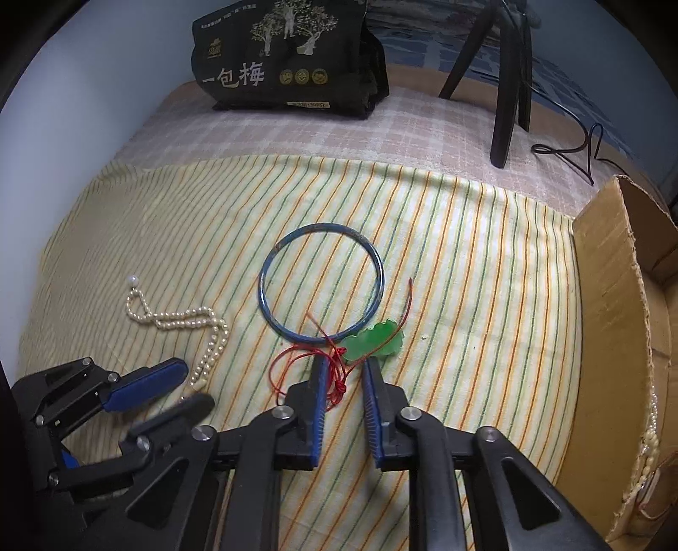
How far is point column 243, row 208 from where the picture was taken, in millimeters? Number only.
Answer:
166
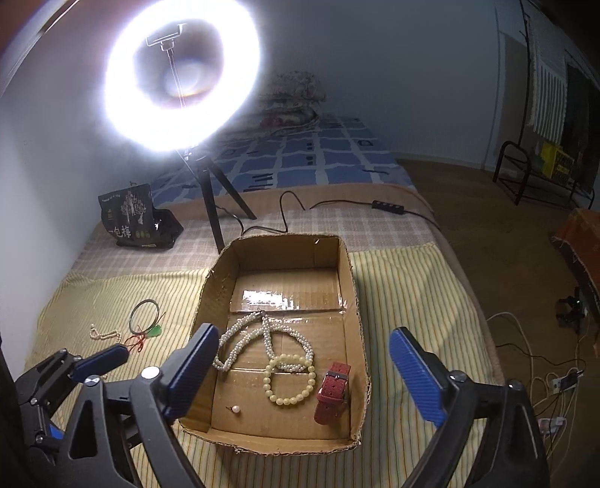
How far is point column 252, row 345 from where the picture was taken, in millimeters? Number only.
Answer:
263
